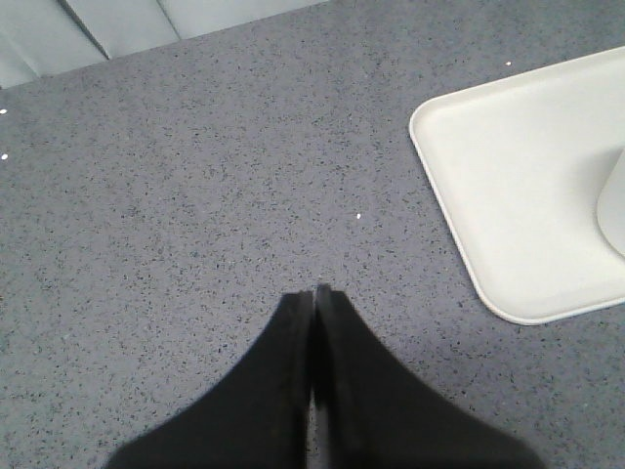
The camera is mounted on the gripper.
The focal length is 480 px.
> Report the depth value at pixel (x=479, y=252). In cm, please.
Approx. 36.7 centimeters.
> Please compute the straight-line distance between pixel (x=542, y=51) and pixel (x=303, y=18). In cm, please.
Approx. 26.0 centimeters.
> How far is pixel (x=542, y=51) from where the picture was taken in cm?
Approx. 46.3 centimeters.
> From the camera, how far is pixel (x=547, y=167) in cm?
Approx. 39.5 centimeters.
